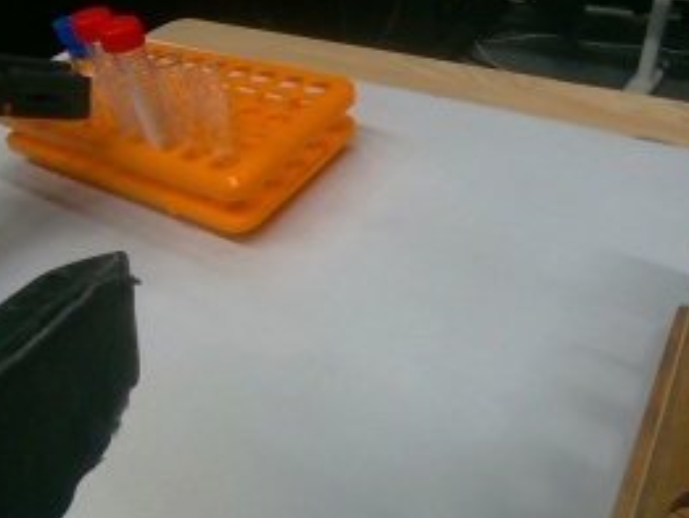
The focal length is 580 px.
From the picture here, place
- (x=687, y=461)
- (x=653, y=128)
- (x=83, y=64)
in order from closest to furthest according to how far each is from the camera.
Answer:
(x=687, y=461) → (x=83, y=64) → (x=653, y=128)

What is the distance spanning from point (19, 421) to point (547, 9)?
6.292ft

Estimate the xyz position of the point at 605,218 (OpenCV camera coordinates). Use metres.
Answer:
(0.144, -0.023, 0.312)

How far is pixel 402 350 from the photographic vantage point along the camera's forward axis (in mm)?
264

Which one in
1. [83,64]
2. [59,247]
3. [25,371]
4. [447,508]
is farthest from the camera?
[59,247]

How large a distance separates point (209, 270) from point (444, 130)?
189 mm

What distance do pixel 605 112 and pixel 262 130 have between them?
0.264m

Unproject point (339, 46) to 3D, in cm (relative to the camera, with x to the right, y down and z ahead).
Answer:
(-0.5, -21.4, 57.0)

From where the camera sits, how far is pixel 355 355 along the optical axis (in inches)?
10.41

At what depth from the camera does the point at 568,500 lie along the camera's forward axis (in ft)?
0.675

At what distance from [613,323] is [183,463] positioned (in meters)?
0.197

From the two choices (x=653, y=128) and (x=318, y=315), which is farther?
(x=653, y=128)

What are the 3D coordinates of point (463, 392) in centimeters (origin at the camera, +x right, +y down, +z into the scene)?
(5.0, 5.6, 24.4)

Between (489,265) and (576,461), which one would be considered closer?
(576,461)

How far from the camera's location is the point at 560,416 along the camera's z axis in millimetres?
230

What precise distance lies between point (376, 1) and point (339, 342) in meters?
1.436

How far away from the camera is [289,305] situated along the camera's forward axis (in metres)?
0.292

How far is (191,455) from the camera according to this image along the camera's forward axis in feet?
0.780

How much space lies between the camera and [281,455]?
23.3cm

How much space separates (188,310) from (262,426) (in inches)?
3.31

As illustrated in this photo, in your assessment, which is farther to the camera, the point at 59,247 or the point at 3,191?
the point at 3,191

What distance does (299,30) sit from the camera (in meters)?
1.649

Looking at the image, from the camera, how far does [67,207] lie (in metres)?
0.381
